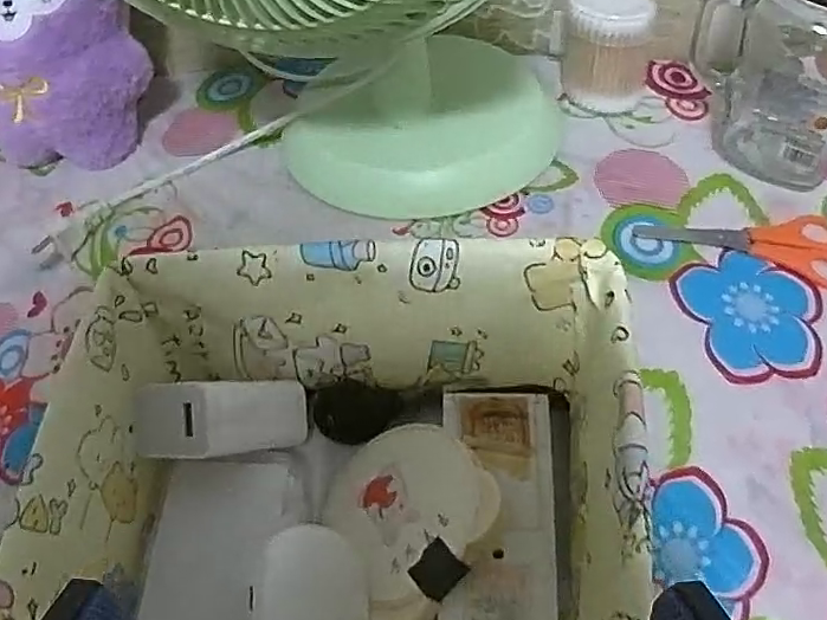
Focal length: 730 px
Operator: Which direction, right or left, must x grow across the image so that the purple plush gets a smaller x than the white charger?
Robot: Right
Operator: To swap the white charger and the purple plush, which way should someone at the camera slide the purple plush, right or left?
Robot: Right
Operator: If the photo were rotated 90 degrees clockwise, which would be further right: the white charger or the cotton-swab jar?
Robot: The cotton-swab jar
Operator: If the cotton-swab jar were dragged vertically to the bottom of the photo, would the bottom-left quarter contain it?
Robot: No
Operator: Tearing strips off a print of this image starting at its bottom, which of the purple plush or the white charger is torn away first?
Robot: The white charger
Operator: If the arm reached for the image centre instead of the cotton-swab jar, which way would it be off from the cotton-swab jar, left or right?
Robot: Left
